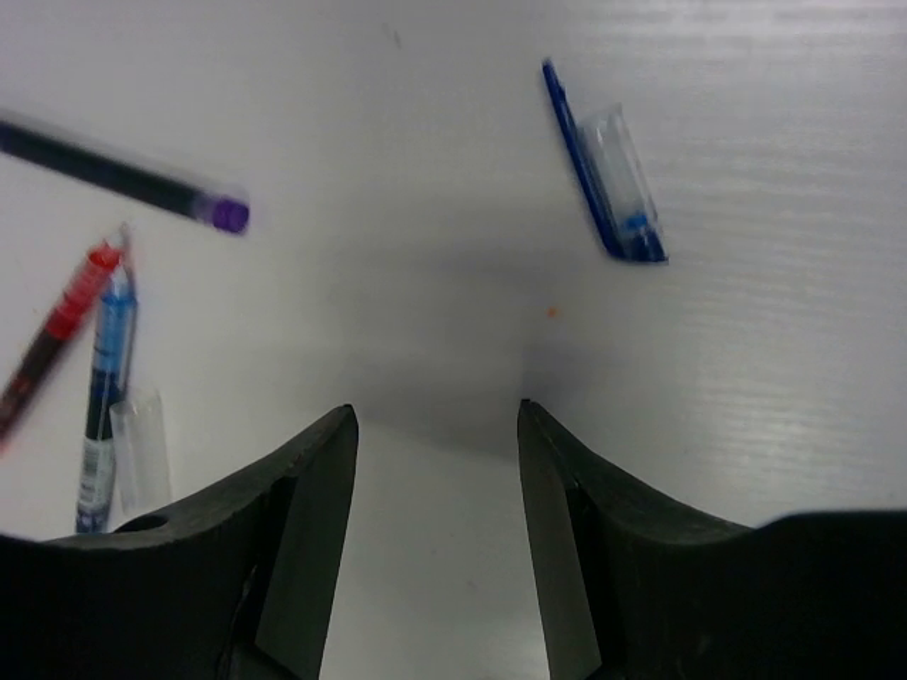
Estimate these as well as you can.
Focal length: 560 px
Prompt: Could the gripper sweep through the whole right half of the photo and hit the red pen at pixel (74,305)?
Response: no

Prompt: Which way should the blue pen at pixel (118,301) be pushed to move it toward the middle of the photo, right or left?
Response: right

